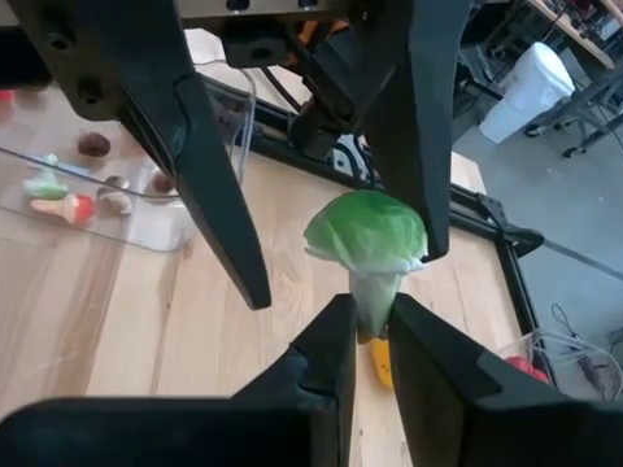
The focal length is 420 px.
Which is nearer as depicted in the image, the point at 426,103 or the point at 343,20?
the point at 426,103

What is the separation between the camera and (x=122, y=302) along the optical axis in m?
0.347

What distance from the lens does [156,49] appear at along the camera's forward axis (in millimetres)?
90

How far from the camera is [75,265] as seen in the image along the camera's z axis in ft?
1.128

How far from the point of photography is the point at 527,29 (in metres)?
3.310

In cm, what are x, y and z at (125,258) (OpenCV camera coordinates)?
(-15.9, 2.2, 36.6)

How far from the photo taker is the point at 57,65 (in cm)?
9.9

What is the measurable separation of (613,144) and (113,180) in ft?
17.873

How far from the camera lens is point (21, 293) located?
1.033 feet

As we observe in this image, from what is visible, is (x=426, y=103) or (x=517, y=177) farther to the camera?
(x=517, y=177)

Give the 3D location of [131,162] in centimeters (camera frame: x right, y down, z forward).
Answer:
(-17.2, -6.8, 41.3)

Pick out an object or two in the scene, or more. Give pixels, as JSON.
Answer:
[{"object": "clear bin", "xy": [82, 213]}]

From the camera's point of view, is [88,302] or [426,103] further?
[88,302]

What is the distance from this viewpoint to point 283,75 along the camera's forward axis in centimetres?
60.7

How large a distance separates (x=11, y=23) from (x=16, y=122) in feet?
1.095

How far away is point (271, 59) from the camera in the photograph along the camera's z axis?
0.455 ft

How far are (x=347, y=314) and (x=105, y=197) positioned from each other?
13.76 inches

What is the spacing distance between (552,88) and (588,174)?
1515 millimetres
